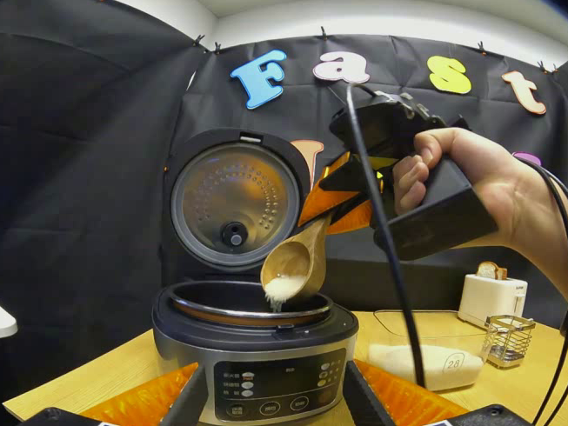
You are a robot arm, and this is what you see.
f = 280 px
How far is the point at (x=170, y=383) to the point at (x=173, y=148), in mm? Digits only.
980
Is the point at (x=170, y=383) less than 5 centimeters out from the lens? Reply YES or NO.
NO
